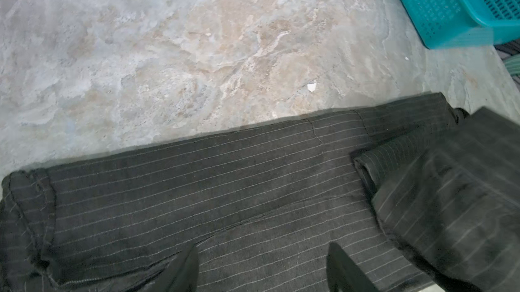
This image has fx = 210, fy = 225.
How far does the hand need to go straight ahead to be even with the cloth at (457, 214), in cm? The forward distance from the fingertips along the gripper's axis to the cloth at (457, 214) is 8.2 centimeters.
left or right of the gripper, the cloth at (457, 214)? In the photo, the cloth at (457, 214) is found to the right of the gripper.
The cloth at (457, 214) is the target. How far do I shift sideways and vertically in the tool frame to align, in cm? The alignment correction needed for the cloth at (457, 214) in gripper coordinates is 18.9 centimeters right and 6.8 centimeters down.
